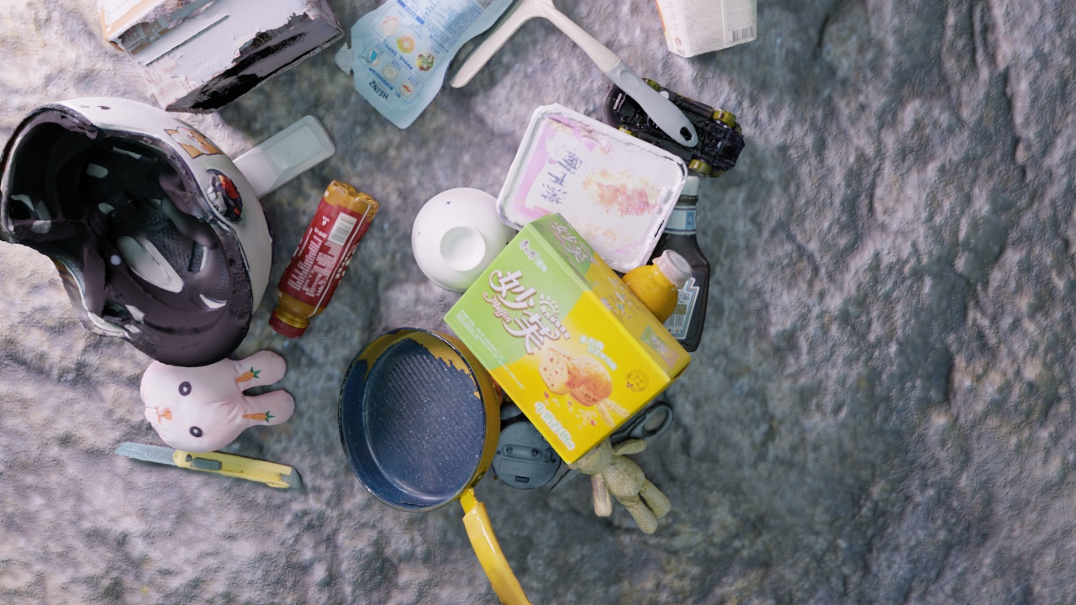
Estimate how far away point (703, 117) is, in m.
0.805
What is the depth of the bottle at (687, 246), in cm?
86.0
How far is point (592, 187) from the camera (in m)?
0.793
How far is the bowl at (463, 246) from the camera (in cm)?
83.5
